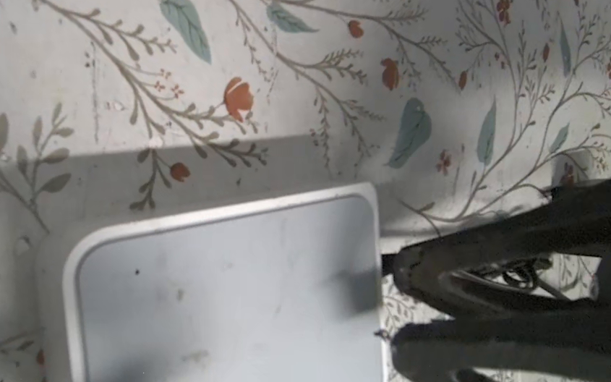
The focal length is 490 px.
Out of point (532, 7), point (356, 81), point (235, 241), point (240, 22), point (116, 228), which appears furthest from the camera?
point (532, 7)

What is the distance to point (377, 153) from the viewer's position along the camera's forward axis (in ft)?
0.66

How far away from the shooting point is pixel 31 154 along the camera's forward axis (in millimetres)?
105

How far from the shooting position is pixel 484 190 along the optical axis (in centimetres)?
26.0

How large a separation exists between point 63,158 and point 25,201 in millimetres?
14

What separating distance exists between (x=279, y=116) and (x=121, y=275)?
0.08 meters

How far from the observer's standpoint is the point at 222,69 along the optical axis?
0.15 metres

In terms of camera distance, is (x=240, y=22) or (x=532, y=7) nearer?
(x=240, y=22)

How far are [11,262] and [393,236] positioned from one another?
5.83 inches

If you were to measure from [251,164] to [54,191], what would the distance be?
0.06 meters

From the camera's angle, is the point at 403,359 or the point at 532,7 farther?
the point at 532,7

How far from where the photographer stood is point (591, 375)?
12.4 cm

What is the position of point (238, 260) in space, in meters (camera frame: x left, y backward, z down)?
(0.018, -0.124, 0.017)

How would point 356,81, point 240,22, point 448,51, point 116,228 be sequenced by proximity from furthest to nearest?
point 448,51 → point 356,81 → point 240,22 → point 116,228

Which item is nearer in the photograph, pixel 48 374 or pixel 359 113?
pixel 48 374

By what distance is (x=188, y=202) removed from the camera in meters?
0.14

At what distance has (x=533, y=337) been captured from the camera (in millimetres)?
128

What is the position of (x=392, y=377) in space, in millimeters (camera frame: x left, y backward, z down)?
(-32, -210, 70)

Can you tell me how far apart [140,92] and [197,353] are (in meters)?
0.07

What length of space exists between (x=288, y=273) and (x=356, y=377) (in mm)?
44

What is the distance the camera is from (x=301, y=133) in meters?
0.17

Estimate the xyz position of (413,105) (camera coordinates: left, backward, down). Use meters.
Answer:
(-0.041, -0.219, -0.032)

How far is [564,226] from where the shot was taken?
0.513 ft
